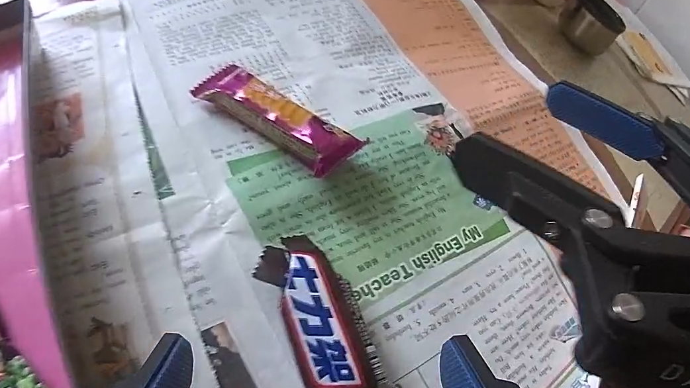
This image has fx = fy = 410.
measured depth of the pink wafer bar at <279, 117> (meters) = 0.181
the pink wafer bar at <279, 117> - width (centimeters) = 2.3
